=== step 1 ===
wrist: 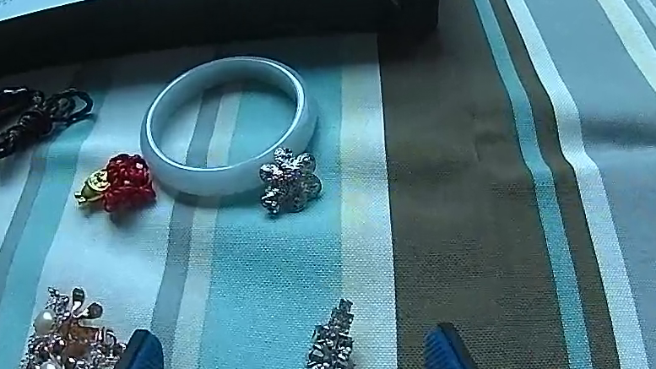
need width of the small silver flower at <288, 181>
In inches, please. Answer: 0.8 in
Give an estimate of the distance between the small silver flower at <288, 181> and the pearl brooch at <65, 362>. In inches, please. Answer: 3.6 in
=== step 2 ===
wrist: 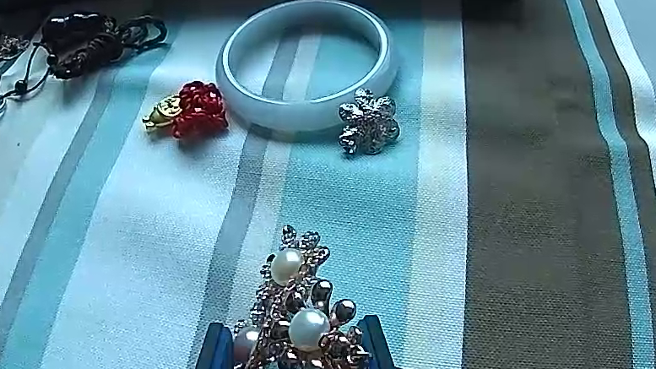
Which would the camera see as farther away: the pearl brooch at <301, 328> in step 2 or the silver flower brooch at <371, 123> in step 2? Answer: The silver flower brooch
